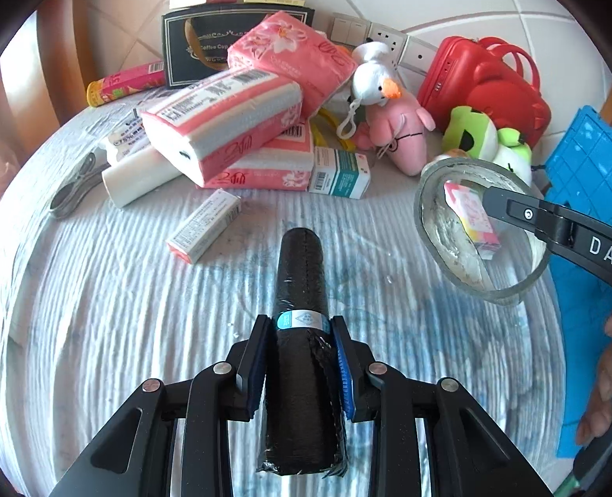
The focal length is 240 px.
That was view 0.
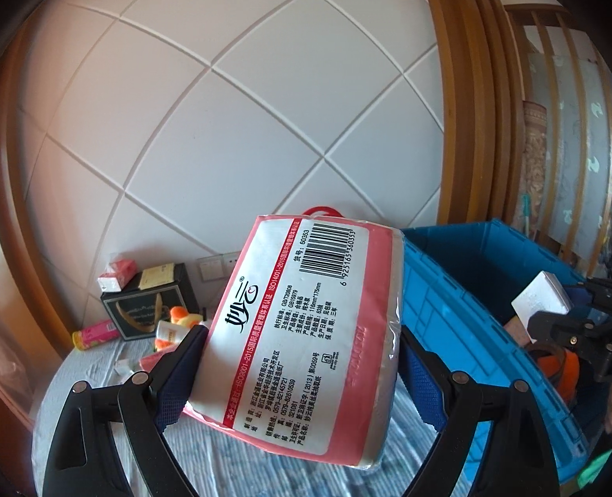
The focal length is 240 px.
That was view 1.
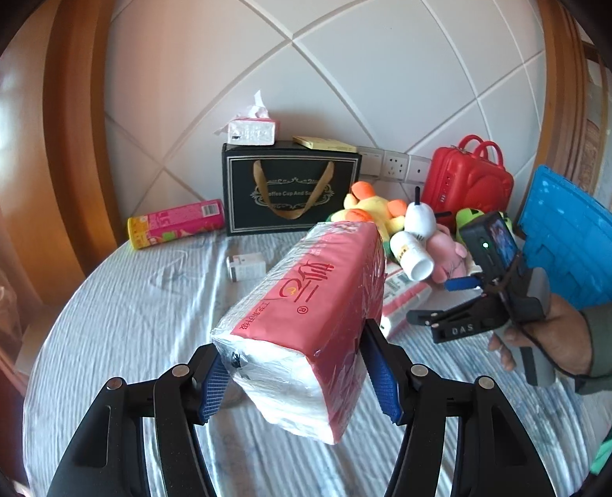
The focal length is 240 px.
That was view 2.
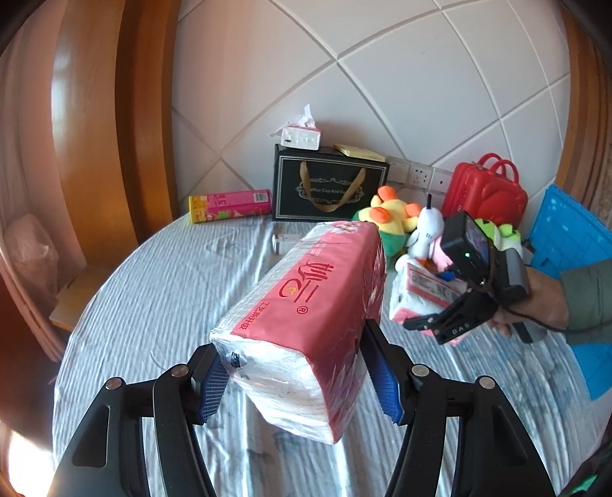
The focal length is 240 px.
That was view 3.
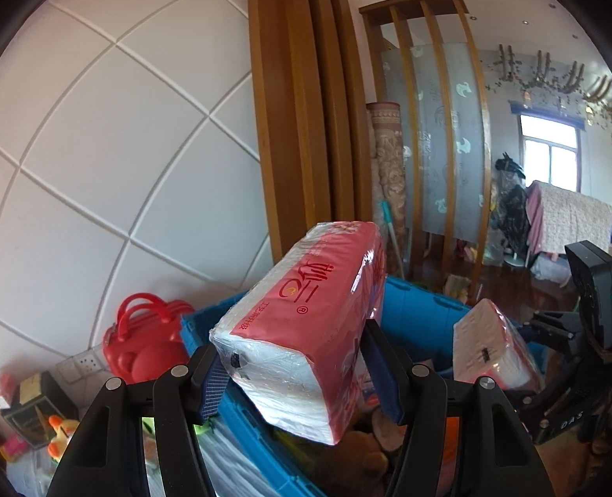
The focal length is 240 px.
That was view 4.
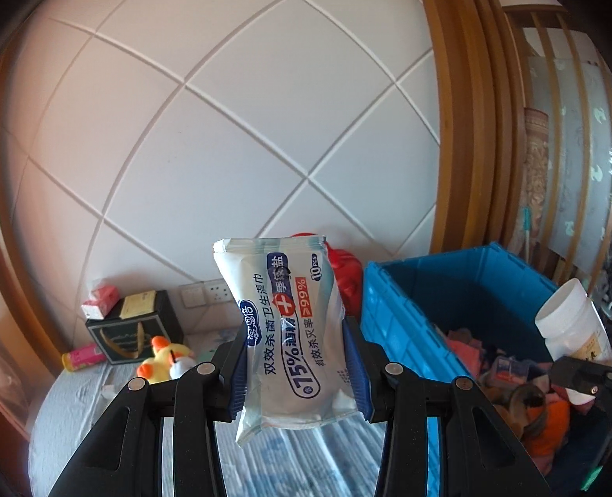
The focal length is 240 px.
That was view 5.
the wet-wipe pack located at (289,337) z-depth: 105 mm
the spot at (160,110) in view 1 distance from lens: 486 mm
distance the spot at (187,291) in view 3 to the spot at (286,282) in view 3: 341 mm
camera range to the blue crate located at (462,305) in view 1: 282 mm
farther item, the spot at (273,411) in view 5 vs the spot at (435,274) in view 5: the spot at (435,274) in view 5
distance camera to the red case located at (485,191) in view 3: 543 mm
